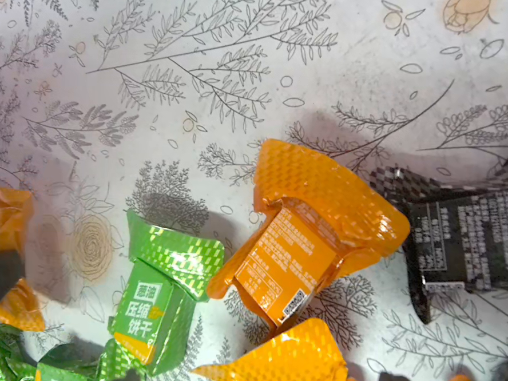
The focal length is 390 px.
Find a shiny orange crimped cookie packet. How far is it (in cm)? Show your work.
Location: (333, 227)
Endpoints: (267, 323), (345, 168)
Size in pixels = √((345 - 267)² + (323 - 168)²) = 174 px
Physical size ≈ 7.4 cm
Distance = focal length × physical size / size in pixels = 390 × 7.4 / 174 = 16.6 cm
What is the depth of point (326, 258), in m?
0.167
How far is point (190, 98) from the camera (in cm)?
22.4
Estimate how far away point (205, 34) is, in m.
0.223
